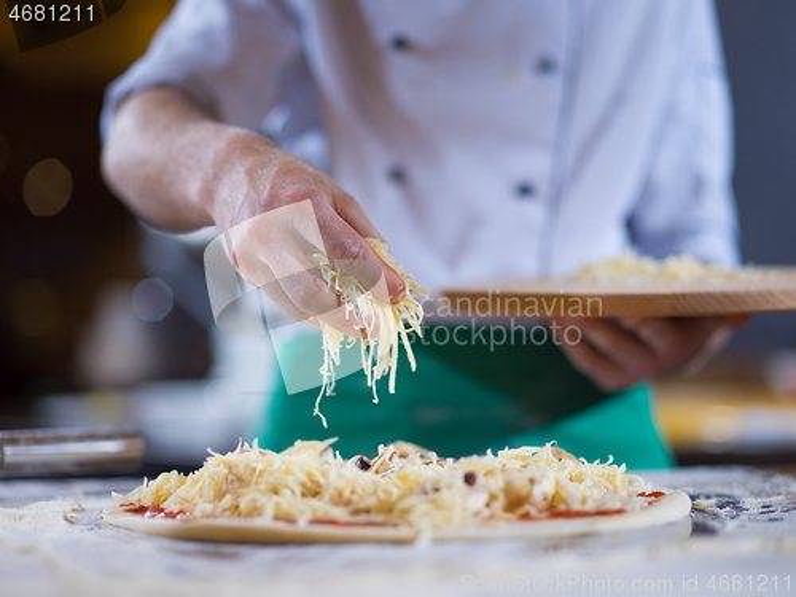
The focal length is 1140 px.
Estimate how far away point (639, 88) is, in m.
1.025
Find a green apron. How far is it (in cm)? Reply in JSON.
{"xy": [465, 403], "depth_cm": 98.5}
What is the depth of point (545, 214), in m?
0.990
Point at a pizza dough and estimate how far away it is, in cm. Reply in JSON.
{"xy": [395, 535], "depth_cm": 61.4}
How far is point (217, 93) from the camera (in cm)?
87.4
